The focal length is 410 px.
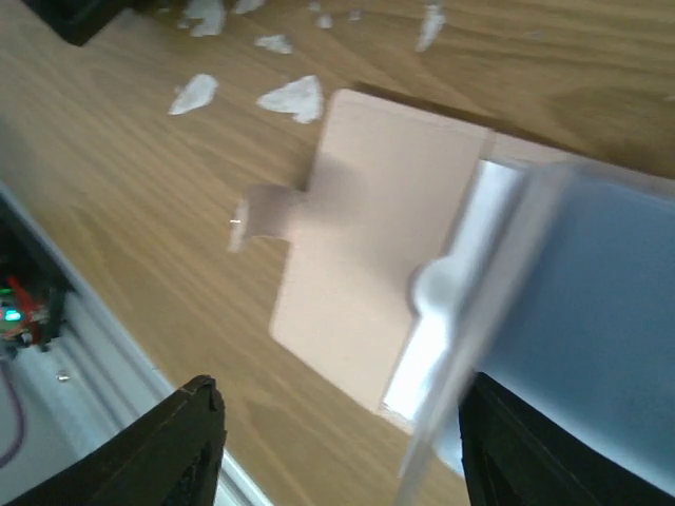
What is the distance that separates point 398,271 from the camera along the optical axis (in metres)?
0.145

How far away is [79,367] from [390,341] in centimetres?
26.6

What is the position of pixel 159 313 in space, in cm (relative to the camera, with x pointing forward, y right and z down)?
(23.6, -10.3, 3.4)

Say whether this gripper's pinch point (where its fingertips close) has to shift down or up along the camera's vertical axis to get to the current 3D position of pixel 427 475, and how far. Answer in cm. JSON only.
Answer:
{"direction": "down", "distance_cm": 4.6}

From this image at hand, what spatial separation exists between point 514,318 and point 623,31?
0.080 meters

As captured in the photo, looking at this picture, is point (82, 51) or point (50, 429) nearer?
point (82, 51)

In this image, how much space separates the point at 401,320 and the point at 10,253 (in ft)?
1.129

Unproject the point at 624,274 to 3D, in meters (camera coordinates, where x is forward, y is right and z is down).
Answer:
(0.102, 0.071, 0.005)

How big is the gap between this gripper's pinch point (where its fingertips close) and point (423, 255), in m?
0.059

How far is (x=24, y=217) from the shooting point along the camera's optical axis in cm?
34.0

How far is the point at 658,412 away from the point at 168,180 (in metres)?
0.223

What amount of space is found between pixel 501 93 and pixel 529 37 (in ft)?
0.053

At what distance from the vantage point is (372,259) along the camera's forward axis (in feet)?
0.496

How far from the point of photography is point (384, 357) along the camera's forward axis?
15.1 centimetres

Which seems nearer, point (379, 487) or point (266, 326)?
point (379, 487)

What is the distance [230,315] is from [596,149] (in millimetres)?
162

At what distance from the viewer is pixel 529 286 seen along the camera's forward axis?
0.115 meters

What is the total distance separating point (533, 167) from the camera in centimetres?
11.4

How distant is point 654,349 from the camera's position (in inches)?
3.92

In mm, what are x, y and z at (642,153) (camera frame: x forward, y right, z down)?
(104, 77, -26)

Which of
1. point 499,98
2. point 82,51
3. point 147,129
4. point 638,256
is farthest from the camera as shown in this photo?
point 82,51

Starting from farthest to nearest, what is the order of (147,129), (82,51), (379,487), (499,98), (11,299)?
(11,299)
(82,51)
(147,129)
(379,487)
(499,98)

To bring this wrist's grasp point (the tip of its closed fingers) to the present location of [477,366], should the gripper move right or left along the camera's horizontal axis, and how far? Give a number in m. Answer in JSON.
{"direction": "right", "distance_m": 0.042}

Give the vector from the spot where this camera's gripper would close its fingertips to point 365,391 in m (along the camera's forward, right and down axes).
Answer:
(0.062, 0.010, 0.019)

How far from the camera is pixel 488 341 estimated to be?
0.403ft

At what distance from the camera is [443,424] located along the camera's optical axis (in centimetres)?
13.7
